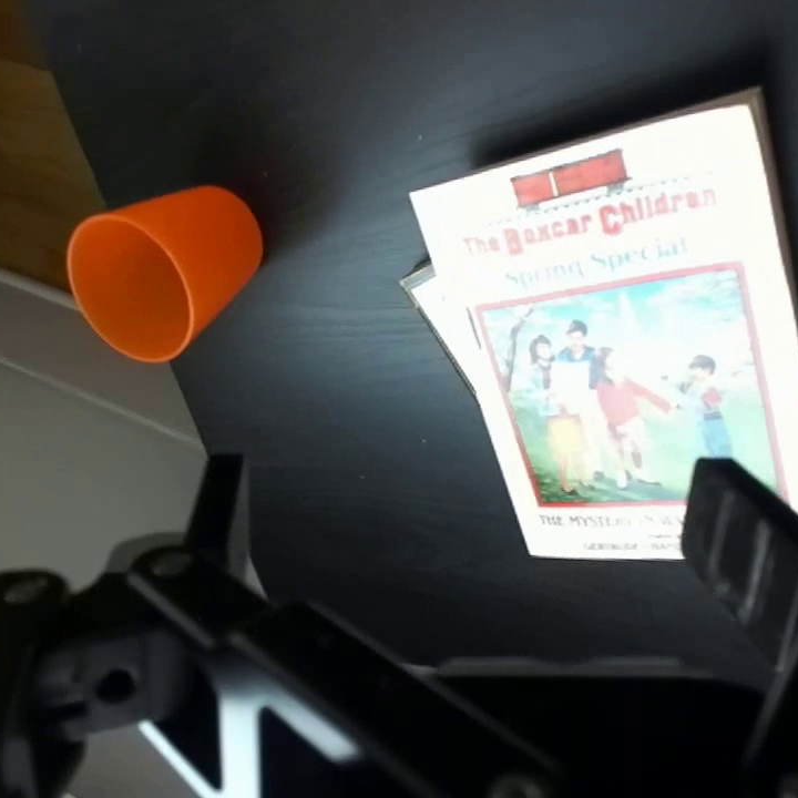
### How far from the camera would you say the orange cup is? Give it in cm. No need to be exact.
44

### Set the gripper width for the white paperback at x=607, y=247: how wide is it? Give it in cm. No need to be exact.
13

### Give the depth of the white paperback at x=607, y=247 relative to the camera. Give it in cm. No need to be exact.
33

